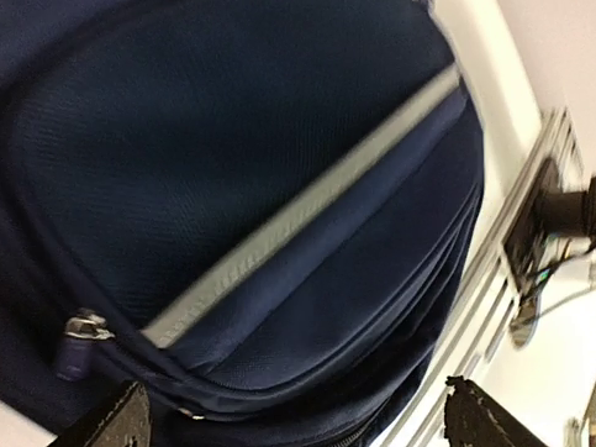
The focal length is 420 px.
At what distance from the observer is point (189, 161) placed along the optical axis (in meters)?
0.154

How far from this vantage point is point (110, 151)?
0.456 feet

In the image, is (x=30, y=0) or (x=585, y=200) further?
(x=585, y=200)

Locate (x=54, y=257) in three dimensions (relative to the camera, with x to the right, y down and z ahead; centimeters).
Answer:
(-8.5, 1.3, 13.1)

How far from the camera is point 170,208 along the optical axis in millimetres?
150

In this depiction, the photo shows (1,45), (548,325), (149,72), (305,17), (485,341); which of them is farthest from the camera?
(548,325)

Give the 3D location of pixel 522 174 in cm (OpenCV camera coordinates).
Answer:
(26.8, -5.4, 45.0)

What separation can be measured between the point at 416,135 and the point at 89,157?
15.4cm

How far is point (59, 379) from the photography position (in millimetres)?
143

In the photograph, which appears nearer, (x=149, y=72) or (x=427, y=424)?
(x=149, y=72)

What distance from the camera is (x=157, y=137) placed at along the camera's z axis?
0.486 feet

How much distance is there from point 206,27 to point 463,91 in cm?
16.7

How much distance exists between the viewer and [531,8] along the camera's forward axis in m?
0.445

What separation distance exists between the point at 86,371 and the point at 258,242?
0.087 meters

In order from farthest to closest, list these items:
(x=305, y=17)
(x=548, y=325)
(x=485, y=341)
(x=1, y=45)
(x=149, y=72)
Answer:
(x=548, y=325) → (x=485, y=341) → (x=305, y=17) → (x=149, y=72) → (x=1, y=45)

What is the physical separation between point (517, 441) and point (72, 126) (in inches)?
6.20

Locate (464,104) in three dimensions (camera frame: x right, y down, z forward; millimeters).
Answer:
(105, -73, 242)

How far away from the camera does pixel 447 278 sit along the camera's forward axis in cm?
23.6

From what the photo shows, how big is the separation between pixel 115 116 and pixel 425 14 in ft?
0.656

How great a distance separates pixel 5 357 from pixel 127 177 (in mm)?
87

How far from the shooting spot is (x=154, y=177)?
148 millimetres

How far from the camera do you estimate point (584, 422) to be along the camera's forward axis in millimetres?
597

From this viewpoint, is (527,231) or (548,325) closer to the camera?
(527,231)
